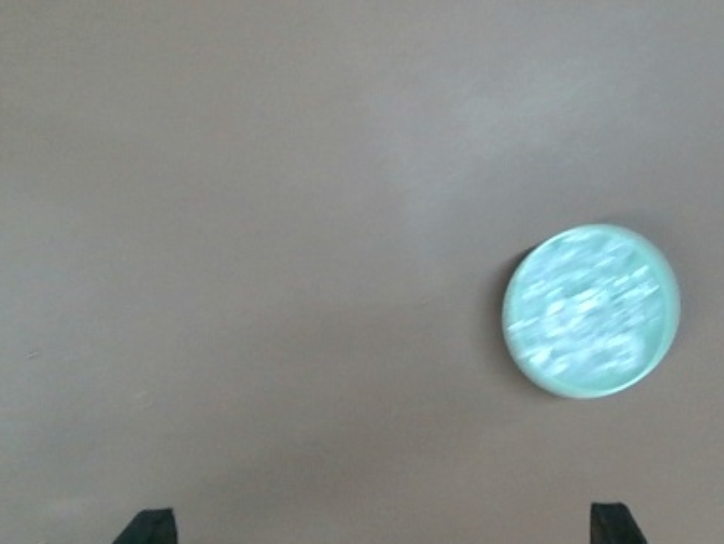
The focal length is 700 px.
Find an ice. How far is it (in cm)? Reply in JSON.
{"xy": [593, 304], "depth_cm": 56.7}
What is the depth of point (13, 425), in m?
0.592
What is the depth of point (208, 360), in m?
0.596
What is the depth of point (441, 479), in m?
0.609
